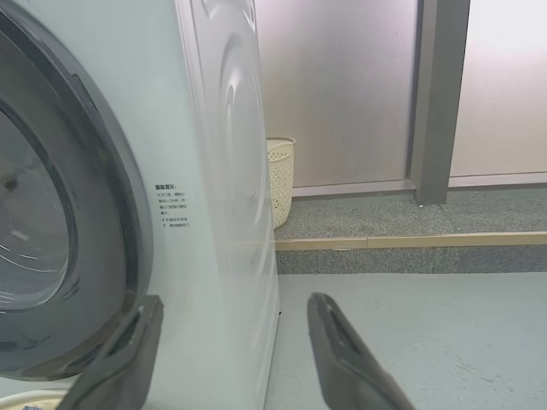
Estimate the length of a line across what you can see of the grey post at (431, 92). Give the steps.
True span ≈ 13.1 cm
Opposite edges: (413, 91), (460, 94)
Span in the image = √((460 - 413)² + (94 - 91)²) = 47 px
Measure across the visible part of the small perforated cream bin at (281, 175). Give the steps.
True span ≈ 26.6 cm
Opposite edges: (281, 137), (281, 226)
Span in the image = 226 - 137 = 89 px
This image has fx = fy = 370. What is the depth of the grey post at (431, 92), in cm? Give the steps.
Depth = focal length · true span / span in the image = 370 · 13.1 / 47 = 103.1 cm
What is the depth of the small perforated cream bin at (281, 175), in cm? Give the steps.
Depth = focal length · true span / span in the image = 370 · 26.6 / 89 = 110.6 cm
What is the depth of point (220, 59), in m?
0.414
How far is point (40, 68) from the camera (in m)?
0.314
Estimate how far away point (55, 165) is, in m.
0.362
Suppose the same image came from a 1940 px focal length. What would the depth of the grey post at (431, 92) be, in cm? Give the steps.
Depth = focal length · true span / span in the image = 1940 · 13.1 / 47 = 540.7 cm
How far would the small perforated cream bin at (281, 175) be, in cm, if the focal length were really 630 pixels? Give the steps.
Depth = focal length · true span / span in the image = 630 · 26.6 / 89 = 188.3 cm
